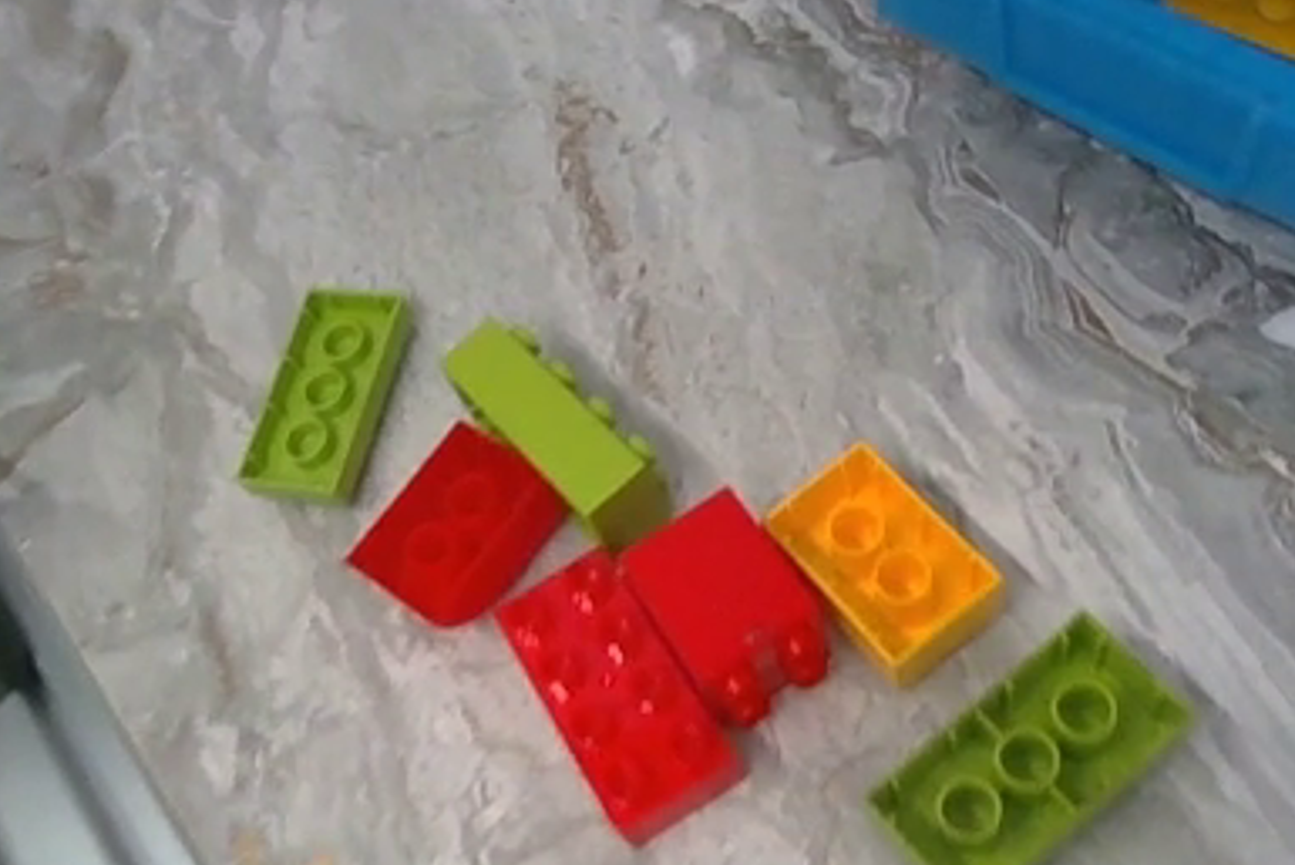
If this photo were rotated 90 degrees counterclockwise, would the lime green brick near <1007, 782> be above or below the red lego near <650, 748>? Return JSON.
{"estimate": "above"}
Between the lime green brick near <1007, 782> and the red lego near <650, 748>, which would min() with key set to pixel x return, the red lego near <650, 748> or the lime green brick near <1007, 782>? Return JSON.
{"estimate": "the red lego"}
